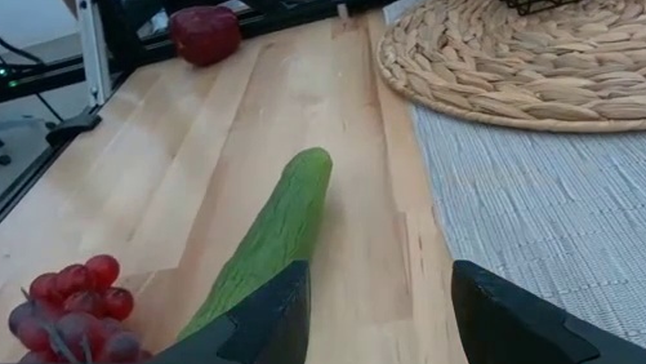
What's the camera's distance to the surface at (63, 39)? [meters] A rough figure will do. It's roughly 4.92 m from the lens.
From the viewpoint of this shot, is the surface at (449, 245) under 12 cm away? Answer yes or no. no
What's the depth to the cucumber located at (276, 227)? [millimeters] I'd say 217 mm.
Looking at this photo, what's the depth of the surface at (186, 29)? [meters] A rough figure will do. Looks like 0.51 m.
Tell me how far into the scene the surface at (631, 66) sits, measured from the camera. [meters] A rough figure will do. Roughly 0.28 m.
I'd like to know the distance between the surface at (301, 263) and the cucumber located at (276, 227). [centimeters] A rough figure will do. Looks like 12 cm.
